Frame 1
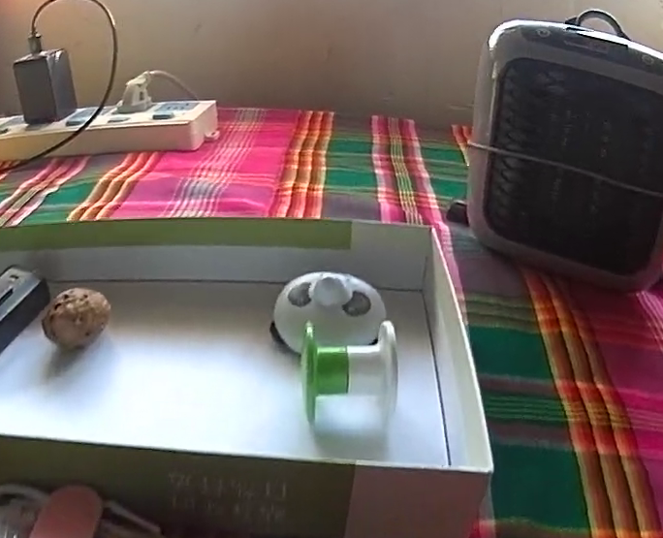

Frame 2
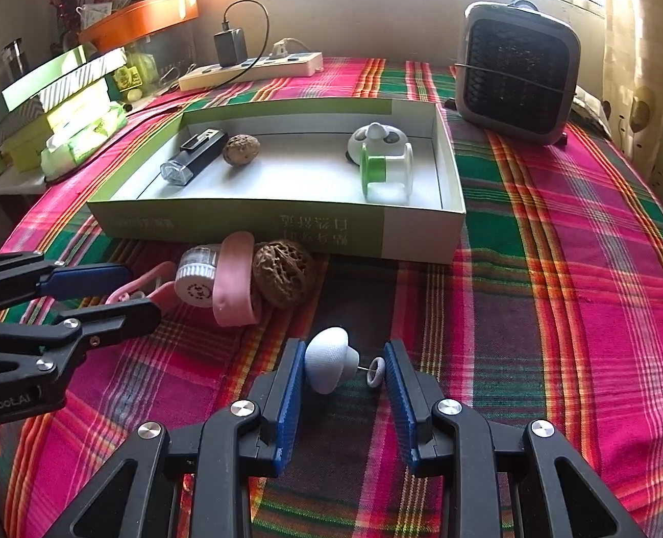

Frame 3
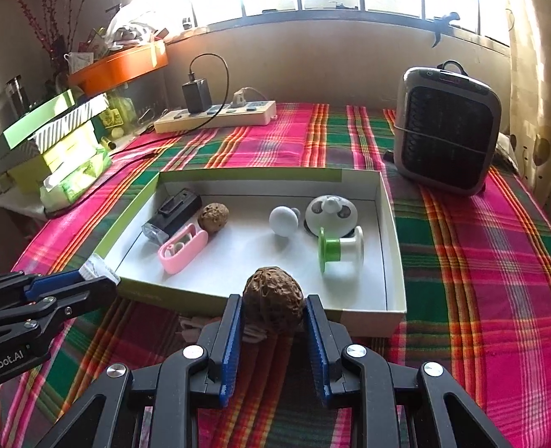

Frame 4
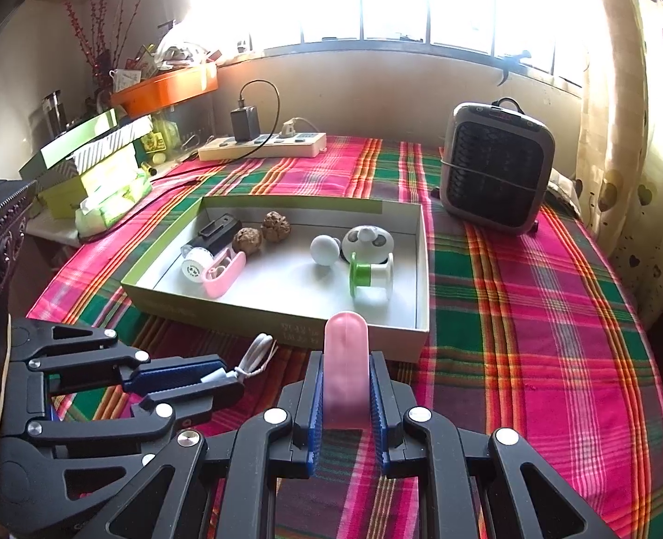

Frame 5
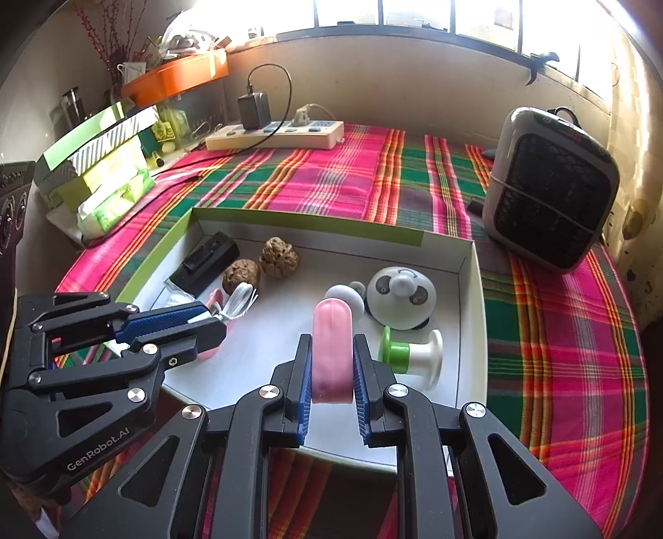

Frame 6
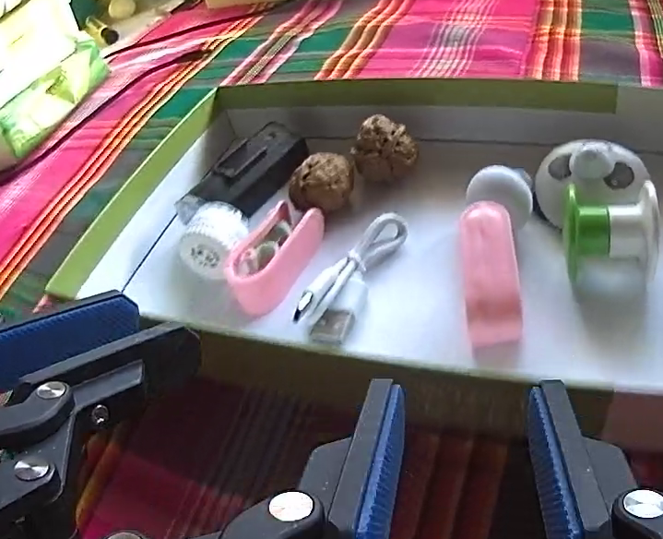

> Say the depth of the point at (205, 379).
~20.3 centimeters
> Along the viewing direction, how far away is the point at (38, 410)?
~10.7 centimeters
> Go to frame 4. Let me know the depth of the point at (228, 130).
~66.2 centimeters
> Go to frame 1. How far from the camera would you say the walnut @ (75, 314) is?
~22.3 centimeters
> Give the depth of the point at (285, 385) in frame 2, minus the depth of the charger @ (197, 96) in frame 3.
-35.6 centimeters
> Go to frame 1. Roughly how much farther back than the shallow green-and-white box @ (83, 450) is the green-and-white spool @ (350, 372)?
~5.2 centimeters
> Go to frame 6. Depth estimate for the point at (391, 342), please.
~19.2 centimeters
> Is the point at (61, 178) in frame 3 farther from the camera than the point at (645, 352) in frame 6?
Yes
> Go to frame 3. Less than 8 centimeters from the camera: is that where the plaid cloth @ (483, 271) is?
No
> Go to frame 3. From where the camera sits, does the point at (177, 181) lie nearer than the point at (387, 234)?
No
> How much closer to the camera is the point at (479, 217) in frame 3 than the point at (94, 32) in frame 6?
35.2 centimeters
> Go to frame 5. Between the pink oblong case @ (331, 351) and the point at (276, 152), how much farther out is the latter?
~25.0 centimeters
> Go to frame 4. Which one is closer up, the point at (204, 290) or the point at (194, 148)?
The point at (204, 290)
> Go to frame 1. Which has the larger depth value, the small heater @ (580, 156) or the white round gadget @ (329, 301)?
The small heater
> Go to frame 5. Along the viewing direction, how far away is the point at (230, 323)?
~16.7 centimeters
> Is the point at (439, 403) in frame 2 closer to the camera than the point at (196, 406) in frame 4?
Yes
